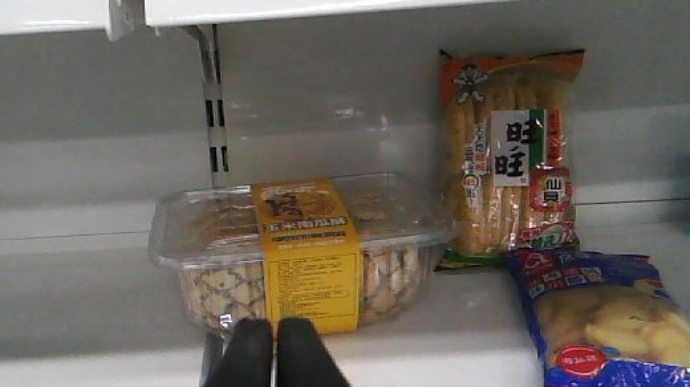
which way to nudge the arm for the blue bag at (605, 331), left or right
Looks like right.

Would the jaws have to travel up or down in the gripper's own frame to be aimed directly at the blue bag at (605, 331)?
Shift down.

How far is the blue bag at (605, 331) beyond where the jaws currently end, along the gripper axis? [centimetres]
It's 27.7cm.

